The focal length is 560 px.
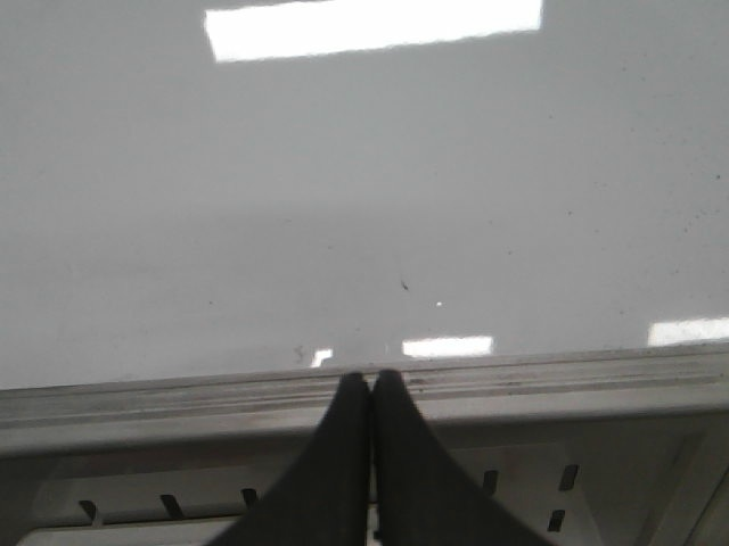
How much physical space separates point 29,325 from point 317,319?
0.301 ft

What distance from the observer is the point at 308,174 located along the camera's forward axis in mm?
187

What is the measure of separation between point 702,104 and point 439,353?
0.12 meters

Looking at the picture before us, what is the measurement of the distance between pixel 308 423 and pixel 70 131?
123mm

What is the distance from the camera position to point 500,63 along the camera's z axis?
19.0cm

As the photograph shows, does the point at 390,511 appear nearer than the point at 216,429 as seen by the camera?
Yes

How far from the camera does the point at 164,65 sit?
0.19 m

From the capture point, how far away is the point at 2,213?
7.24 inches

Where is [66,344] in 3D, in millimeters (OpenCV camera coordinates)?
(-96, 26, 179)

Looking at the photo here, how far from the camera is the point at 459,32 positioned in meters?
0.19

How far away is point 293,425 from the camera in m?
0.16

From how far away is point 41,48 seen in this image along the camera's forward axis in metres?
0.19

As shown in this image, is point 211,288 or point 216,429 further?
point 211,288

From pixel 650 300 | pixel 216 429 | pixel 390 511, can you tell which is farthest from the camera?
pixel 650 300

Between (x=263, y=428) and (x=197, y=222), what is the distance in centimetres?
7.0

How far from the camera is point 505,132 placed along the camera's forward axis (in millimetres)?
189

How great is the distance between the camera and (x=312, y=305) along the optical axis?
183mm

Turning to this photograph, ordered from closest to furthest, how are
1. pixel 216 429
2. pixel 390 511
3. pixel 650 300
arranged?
pixel 390 511 → pixel 216 429 → pixel 650 300

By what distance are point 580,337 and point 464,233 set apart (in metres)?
0.05

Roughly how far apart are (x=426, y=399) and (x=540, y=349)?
0.135 ft

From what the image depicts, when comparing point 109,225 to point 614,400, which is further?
point 109,225

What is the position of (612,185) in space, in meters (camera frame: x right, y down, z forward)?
(0.082, -0.025, 0.189)

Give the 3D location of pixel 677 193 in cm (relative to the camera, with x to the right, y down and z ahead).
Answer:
(10.4, -2.3, 18.9)
